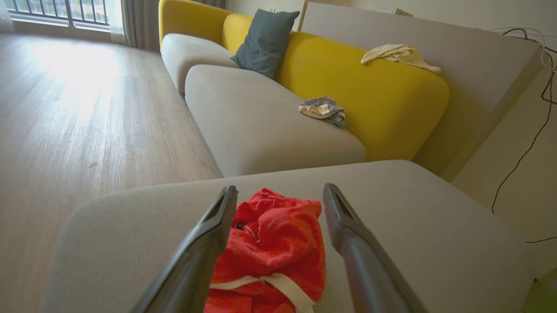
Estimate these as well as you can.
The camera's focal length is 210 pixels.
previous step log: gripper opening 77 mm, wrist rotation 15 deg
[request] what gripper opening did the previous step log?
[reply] 77 mm
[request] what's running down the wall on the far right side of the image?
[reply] a dark cable
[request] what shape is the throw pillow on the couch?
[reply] roughly square
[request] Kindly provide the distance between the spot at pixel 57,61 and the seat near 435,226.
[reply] 2675mm
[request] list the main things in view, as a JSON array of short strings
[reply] ["sofa", "cushion", "red fabric item", "crumpled cloths", "gripper fingers", "wood floor", "curtain", "window", "cables"]
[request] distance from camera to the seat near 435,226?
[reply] 504mm
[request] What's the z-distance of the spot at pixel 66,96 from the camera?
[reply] 1297mm
